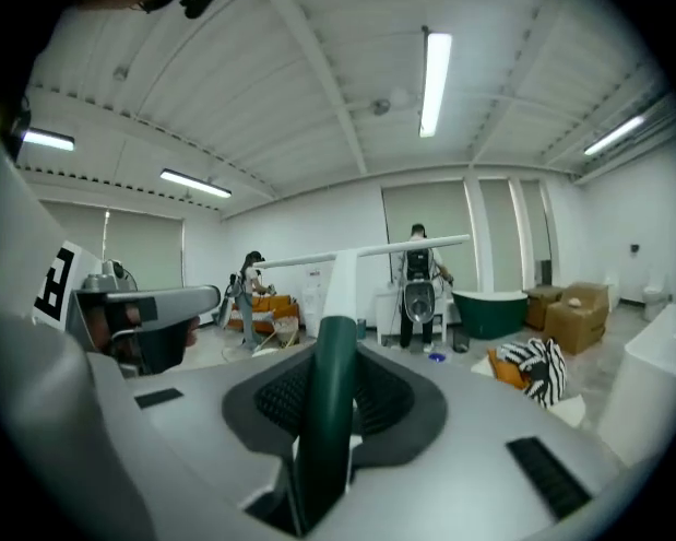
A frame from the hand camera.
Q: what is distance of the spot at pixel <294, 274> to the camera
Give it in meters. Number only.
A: 3.128
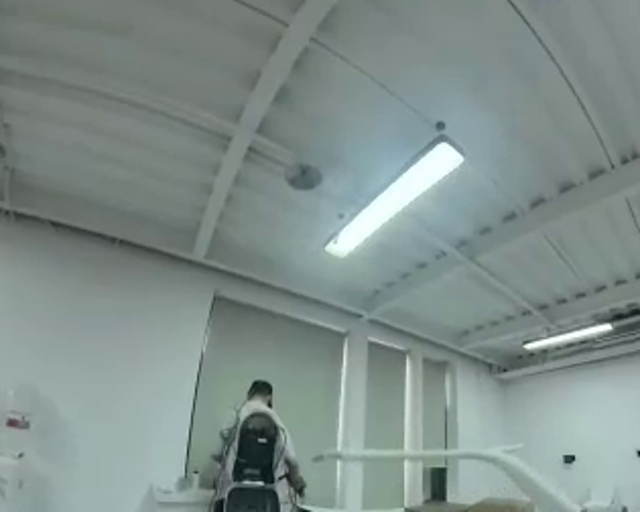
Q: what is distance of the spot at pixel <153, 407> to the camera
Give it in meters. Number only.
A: 2.125
